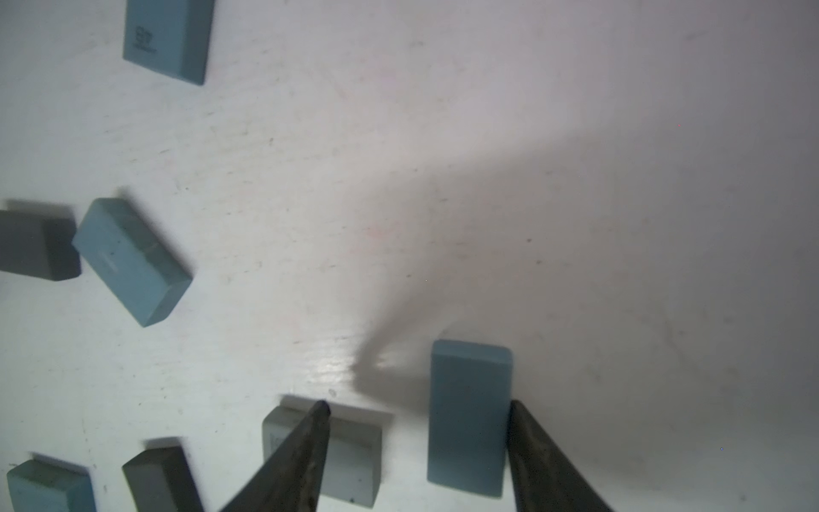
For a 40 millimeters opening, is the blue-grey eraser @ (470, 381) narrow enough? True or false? true
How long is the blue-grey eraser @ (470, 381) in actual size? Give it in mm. 45 millimeters
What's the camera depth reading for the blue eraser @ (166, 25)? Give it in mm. 91 millimeters
